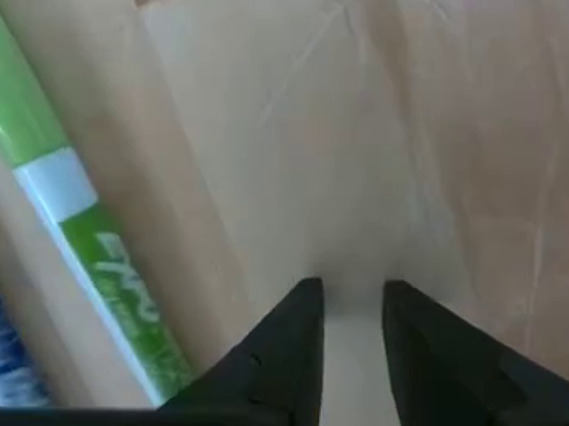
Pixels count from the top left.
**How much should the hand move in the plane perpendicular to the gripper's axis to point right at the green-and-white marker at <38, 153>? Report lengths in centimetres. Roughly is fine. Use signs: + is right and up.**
-6, 3

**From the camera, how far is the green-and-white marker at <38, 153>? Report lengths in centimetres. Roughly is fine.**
9

